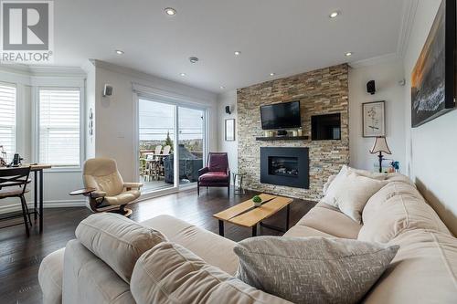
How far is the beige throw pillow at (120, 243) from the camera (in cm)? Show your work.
Endpoints: (78, 223), (132, 270)
True span ~ 27.8 cm
Span in pixels = sqrt((132 - 78)**2 + (270 - 223)**2) = 72 px
Focal length ~ 200 px
Distance = focal length * true span / span in pixels = 200 * 27.8 / 72 = 77.2 cm
